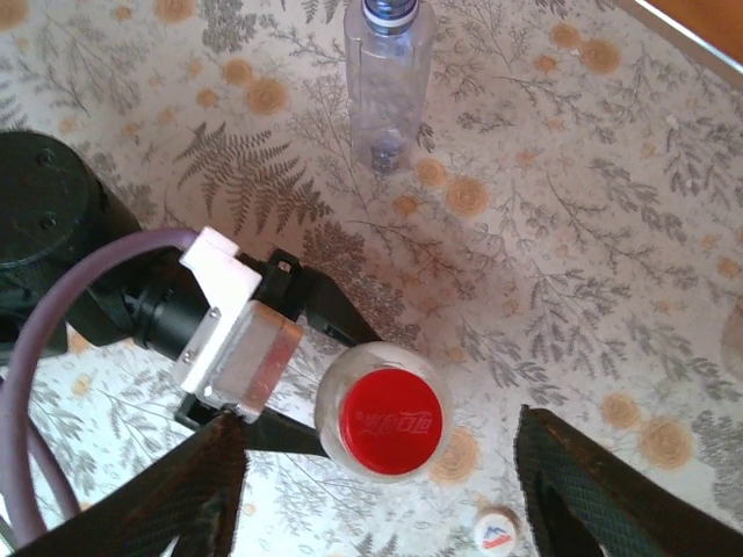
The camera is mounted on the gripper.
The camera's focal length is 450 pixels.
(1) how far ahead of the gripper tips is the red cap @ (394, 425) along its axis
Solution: 0.8 in
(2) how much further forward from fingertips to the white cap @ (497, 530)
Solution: 5.7 in
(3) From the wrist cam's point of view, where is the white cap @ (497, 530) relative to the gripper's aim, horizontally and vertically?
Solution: right 3.5 in, then down 9.6 in
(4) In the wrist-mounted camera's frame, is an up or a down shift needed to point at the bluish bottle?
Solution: up
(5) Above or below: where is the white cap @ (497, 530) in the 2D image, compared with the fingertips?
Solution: below
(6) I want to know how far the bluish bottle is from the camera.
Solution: 11.4 in
